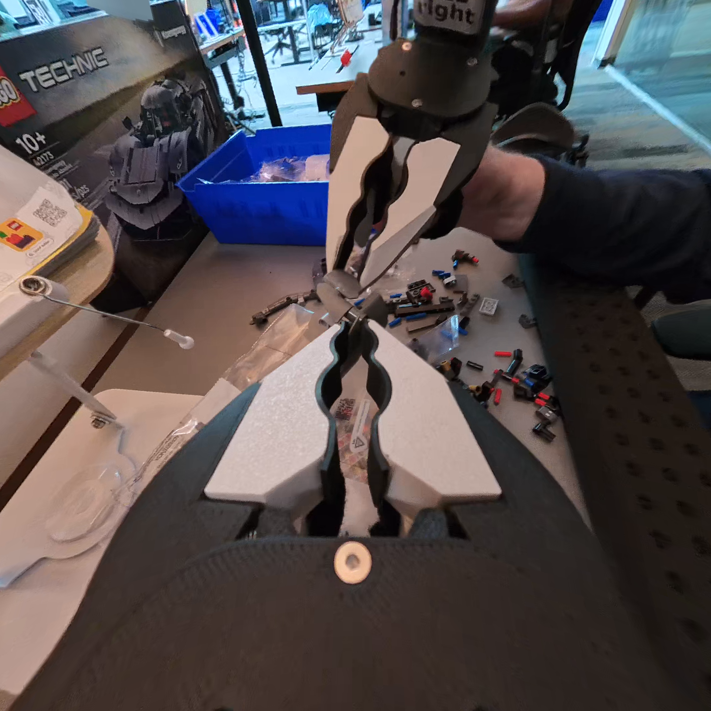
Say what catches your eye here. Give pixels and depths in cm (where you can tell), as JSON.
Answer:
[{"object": "grey sub-assembly", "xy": [342, 298], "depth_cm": 15.5}, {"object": "blue bin", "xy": [261, 207], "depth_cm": 43.0}, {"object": "clear parts bag", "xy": [354, 423]}]

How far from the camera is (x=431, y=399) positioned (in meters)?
0.088

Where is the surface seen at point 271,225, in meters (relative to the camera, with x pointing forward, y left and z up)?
(0.456, 0.129, 0.198)

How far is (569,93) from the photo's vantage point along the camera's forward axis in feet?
5.100

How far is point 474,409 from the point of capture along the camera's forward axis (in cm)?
8.5

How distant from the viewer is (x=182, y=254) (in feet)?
1.608

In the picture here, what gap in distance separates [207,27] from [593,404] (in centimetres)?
384.3

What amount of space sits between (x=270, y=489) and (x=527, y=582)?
1.92 inches

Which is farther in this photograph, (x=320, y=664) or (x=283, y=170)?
(x=283, y=170)

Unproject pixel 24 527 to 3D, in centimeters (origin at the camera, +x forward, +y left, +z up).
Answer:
(26.2, 29.0, -15.1)

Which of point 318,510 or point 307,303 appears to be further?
point 307,303

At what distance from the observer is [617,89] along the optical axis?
2564mm

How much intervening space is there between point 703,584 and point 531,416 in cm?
13.2

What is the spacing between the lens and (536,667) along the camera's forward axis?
0.128 ft

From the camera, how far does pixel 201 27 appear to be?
241.8 cm

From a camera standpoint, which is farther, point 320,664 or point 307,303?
point 307,303

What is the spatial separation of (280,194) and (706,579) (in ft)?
1.703

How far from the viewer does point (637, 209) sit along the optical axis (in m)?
0.257
